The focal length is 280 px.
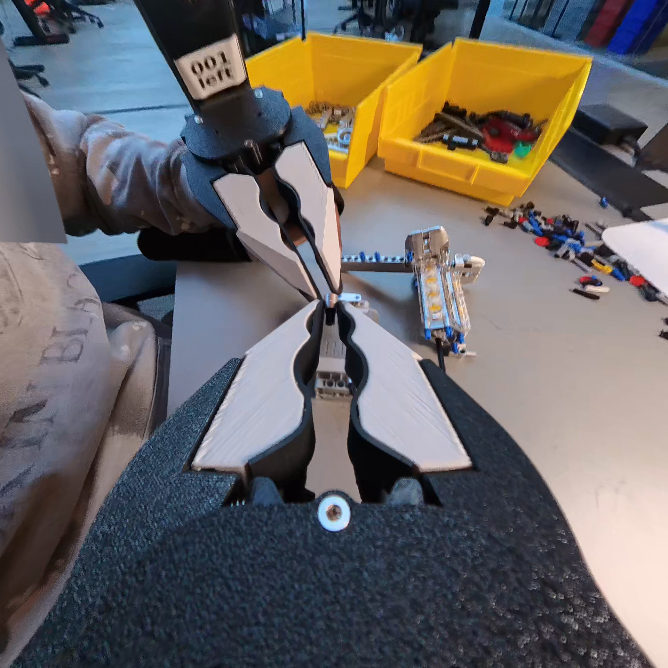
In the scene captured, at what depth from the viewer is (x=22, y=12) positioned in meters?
2.902

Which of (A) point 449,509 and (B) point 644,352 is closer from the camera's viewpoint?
(A) point 449,509

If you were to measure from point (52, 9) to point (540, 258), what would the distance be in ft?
19.612

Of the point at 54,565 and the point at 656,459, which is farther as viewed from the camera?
the point at 656,459

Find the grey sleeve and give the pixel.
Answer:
[329,299]

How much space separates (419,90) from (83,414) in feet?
1.876

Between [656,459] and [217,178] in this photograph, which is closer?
[217,178]

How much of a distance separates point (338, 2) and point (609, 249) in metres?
5.961

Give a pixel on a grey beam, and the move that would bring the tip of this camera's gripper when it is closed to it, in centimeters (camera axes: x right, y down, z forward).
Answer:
(376, 258), offset (4.2, -6.1, 12.8)

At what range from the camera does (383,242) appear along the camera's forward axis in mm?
344

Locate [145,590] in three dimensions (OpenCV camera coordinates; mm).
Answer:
(-29, 39, 43)

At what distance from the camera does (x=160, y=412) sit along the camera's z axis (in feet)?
0.774

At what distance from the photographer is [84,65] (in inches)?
109.31

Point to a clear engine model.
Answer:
(439, 289)

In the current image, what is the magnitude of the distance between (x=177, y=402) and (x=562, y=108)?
62.3 cm

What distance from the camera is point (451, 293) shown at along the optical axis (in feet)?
0.852

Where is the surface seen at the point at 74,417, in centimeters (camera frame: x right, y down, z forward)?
(-16.9, 5.4, 18.3)

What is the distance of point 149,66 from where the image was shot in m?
2.815

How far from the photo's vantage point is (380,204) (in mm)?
389

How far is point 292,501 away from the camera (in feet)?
0.632
